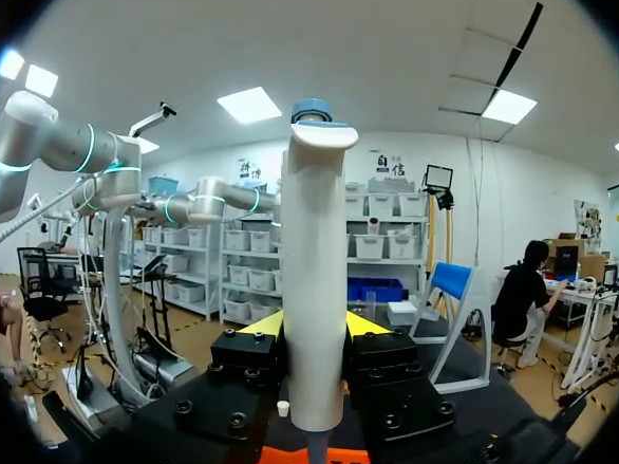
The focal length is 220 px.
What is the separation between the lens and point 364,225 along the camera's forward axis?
8.463 feet

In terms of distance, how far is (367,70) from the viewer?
1.594 metres

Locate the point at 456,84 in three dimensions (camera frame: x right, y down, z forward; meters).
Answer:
(1.422, -1.449, 1.453)

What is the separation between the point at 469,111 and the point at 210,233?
3.652 m

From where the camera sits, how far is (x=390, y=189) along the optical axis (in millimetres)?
2596

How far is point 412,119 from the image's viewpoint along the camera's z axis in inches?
90.76

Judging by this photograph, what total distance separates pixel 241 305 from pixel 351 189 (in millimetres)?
1798

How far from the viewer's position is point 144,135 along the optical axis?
8.722 ft

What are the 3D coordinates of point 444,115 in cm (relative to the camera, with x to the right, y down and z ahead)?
(160.6, -140.2, 205.3)

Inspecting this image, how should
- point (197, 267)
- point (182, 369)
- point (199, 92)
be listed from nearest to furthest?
1. point (182, 369)
2. point (199, 92)
3. point (197, 267)

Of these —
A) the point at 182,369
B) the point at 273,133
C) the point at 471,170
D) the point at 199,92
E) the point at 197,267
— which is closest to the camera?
the point at 182,369

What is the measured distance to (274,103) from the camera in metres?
2.241

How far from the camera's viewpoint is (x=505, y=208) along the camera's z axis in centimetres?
214.2

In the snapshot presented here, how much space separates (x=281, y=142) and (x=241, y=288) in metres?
2.107

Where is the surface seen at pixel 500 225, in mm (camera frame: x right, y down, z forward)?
(2525, -85, 2156)

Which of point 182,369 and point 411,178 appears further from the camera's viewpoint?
point 411,178

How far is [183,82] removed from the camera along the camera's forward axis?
1679 mm

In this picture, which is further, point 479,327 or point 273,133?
point 273,133

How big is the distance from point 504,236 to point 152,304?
160.21 inches

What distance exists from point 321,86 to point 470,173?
7.150ft

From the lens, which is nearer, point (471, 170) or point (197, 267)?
point (471, 170)

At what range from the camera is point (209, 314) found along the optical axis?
259.9cm

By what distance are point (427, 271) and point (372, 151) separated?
1679 millimetres
